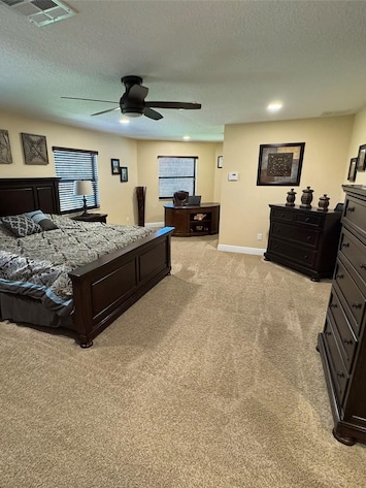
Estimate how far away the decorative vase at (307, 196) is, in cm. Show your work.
Edge pixels: (308, 186), (306, 208)
Physical size ~ 34.7 cm
Apparent size = sqrt((308 - 306)**2 + (208 - 186)**2) = 22 px
Focal length ~ 260 px
Depth = focal length * physical size / apparent size = 260 * 34.7 / 22 = 410.1 cm
